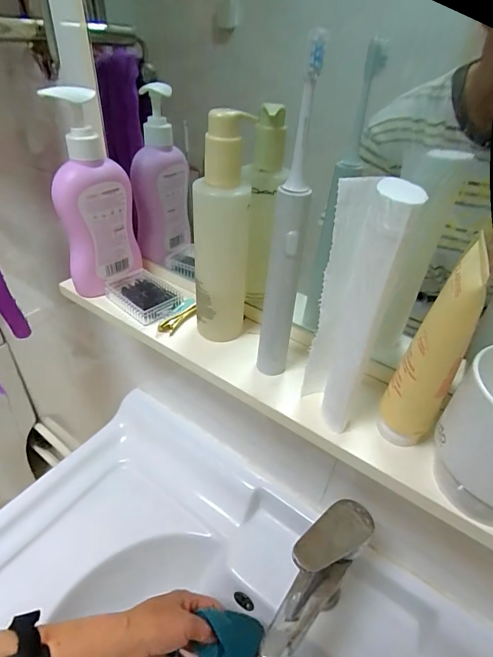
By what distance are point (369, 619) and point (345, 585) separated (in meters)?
0.042

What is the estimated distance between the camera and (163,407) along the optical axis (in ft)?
2.135

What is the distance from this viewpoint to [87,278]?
42.1 centimetres

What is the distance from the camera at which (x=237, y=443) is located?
590 millimetres

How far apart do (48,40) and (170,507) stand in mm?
627

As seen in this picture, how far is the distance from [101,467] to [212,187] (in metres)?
0.507

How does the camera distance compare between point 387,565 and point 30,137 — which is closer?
point 387,565

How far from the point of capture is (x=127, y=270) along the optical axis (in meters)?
0.438

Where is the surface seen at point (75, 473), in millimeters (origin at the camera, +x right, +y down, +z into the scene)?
(-272, 232, 595)

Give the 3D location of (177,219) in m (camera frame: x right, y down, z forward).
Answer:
(-0.088, -0.139, 0.473)

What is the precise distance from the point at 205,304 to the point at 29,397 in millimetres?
1121

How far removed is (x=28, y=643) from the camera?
31.7 cm

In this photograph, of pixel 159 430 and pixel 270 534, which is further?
pixel 159 430

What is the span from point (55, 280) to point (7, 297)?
499mm

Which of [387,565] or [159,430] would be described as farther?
[159,430]

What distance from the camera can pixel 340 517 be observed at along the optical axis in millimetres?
364

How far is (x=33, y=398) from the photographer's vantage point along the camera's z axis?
48.16 inches

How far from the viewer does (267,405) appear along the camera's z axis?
12.53 inches

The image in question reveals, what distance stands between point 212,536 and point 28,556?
0.252m

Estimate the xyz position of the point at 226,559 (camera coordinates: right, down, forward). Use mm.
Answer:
(-28, 327, 528)

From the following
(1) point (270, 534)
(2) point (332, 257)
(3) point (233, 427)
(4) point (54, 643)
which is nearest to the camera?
(2) point (332, 257)

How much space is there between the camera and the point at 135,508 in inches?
22.56

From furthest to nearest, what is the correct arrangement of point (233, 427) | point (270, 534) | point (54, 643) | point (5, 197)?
point (5, 197)
point (233, 427)
point (270, 534)
point (54, 643)
